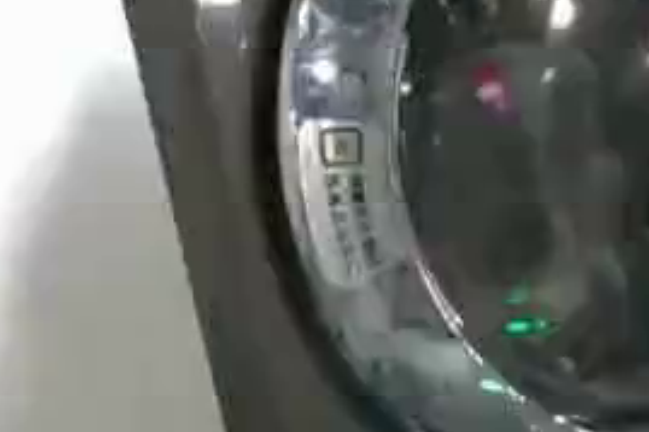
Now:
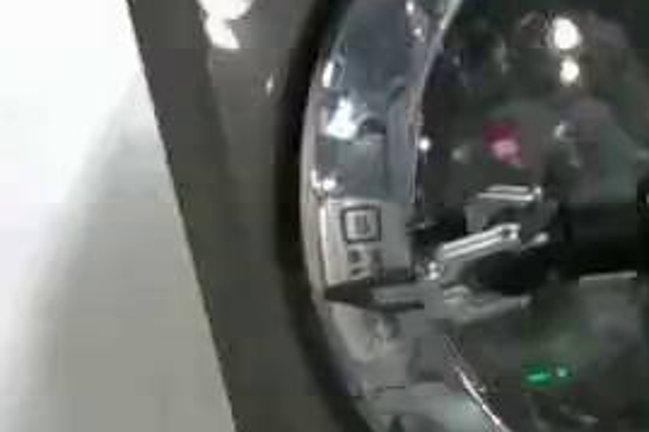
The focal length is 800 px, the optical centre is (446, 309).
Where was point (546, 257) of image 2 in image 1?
moved
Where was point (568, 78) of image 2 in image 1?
[560, 22]
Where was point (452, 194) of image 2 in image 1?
[435, 138]
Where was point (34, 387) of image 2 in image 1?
[8, 333]
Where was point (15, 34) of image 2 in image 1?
out of view
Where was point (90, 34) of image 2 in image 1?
out of view
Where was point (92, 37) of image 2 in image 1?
out of view
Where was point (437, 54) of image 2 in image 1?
out of view
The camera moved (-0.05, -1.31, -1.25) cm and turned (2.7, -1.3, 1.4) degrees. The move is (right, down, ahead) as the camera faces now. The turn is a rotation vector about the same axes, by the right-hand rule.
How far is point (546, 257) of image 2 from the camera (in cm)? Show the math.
In image 1: it moved, so can't triangulate
Estimated depth ~ 41.3 cm
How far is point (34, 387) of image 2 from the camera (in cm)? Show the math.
In image 1: (8, 333)
Lens distortion: small
Without the rotation = (8, 333) rotated by (-2.7, 1.3, -1.4) degrees = (31, 381)
Disparity in y = 381 - 387 = -6 px, too small to triangulate
Estimated depth ~ 125.5 cm
